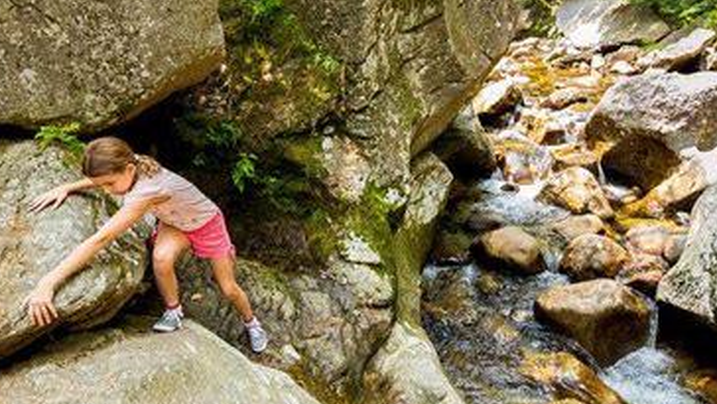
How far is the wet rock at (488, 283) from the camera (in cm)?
701.4
